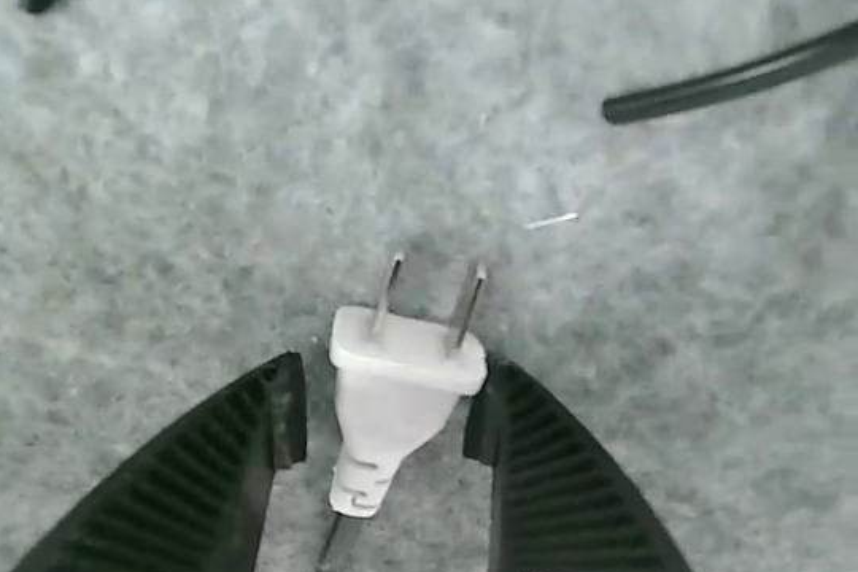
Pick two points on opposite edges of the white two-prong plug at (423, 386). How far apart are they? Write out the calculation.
Physical size ≈ 2.5 cm
Opposite edges: (337, 386), (482, 386)
Size in the image = 482 - 337 = 145 px
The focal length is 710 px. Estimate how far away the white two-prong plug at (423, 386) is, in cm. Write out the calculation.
Depth = focal length * physical size / size in the image = 710 * 2.5 / 145 = 12.2 cm
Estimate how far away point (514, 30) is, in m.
0.103
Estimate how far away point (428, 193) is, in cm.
11.5
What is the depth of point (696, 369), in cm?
12.9
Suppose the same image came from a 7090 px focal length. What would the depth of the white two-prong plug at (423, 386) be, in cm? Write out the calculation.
Depth = focal length * physical size / size in the image = 7090 * 2.5 / 145 = 122.2 cm
